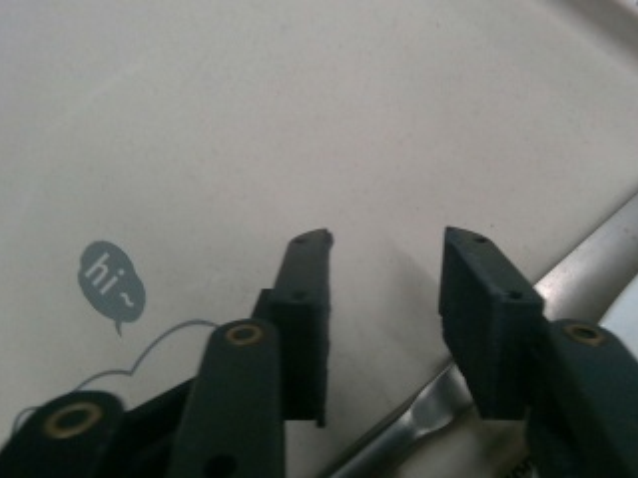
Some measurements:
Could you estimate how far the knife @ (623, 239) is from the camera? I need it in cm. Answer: That's 12.0 cm.
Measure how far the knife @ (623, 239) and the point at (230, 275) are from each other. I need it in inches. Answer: I get 4.6 in.
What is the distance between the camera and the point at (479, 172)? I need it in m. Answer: I'd say 0.133 m.
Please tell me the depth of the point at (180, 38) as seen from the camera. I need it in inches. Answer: 6.4 in or so.
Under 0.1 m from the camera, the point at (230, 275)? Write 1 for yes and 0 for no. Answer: 0
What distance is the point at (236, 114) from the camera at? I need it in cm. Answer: I'd say 15.2 cm.
